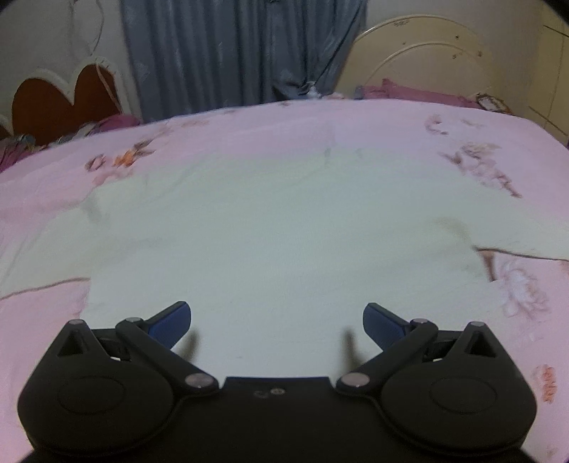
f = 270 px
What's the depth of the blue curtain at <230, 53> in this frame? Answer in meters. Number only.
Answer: 1.168
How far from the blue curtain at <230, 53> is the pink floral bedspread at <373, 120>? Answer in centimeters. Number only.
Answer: 118.8
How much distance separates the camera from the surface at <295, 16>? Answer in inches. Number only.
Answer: 41.6
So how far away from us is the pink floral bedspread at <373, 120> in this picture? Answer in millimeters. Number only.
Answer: 416
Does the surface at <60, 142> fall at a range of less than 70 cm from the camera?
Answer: no
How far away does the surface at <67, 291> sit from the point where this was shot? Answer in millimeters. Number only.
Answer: 201
